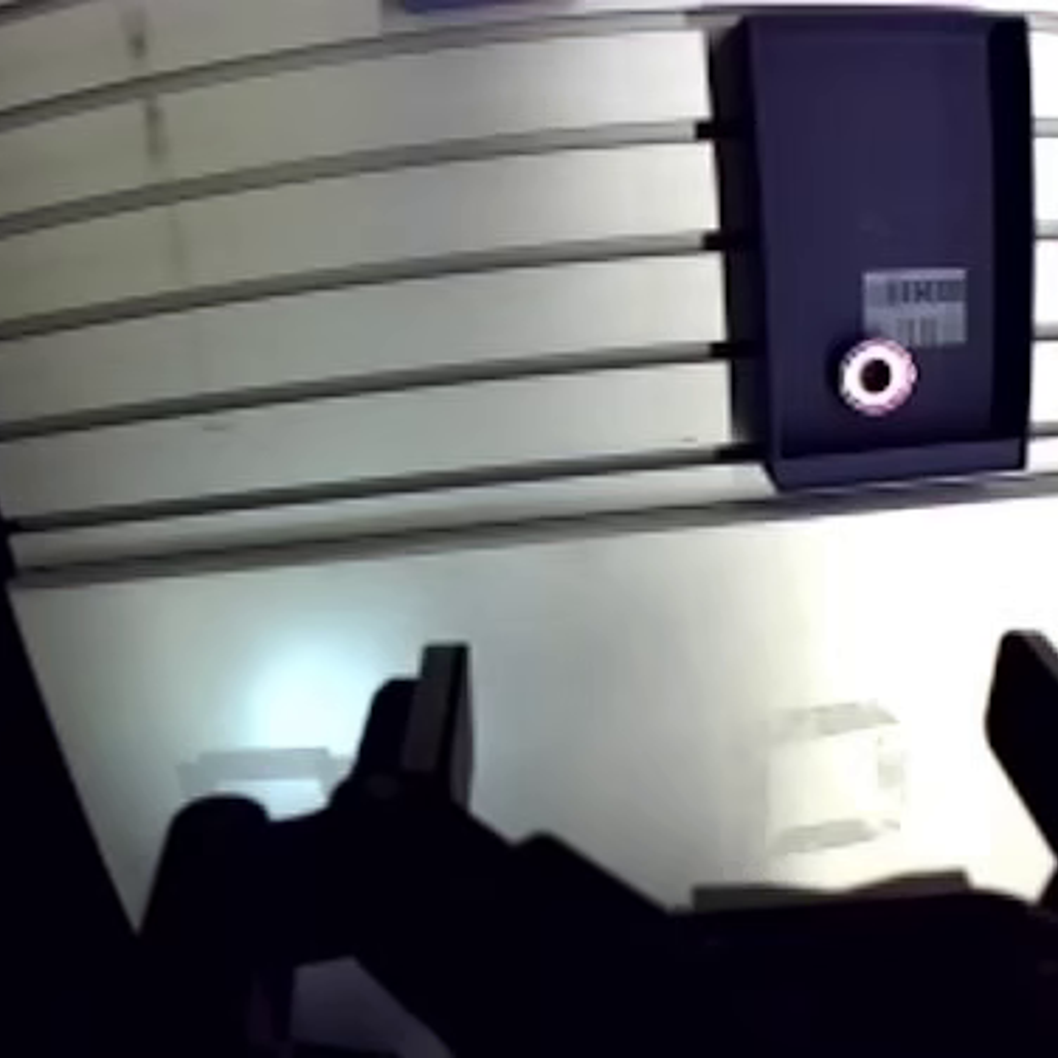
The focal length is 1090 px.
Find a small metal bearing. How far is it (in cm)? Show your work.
Pixel: (876, 364)
Edges: (877, 339), (877, 415)
Apparent span = 415 - 339 = 76 px
Real span ~ 3.5 cm
Distance from the camera = focal length * real span / apparent span = 1090 * 3.5 / 76 = 50.2 cm
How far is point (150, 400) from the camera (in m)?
0.485
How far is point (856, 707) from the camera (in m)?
0.546
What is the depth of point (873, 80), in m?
0.422
